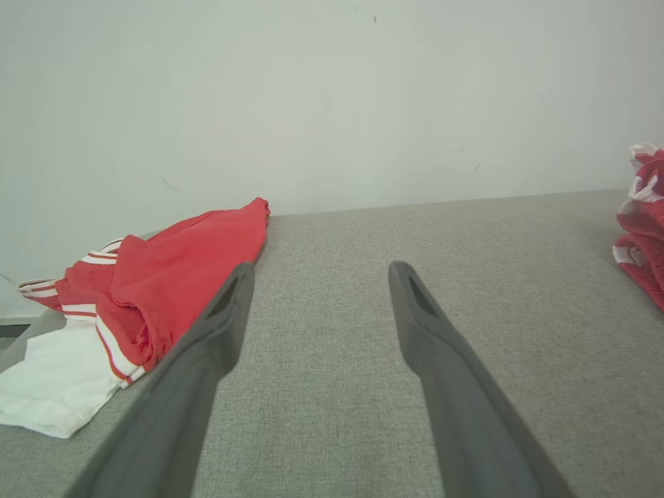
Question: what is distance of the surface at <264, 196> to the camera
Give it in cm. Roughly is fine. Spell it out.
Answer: Sixty-four centimetres.

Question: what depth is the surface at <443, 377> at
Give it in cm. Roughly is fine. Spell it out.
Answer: Seven centimetres.

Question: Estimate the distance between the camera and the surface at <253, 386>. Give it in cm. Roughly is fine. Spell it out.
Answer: Twenty-two centimetres.

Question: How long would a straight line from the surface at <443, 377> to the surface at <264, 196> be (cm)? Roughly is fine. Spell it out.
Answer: Sixty-one centimetres.

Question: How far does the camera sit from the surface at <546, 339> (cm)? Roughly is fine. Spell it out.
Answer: Twenty-three centimetres.

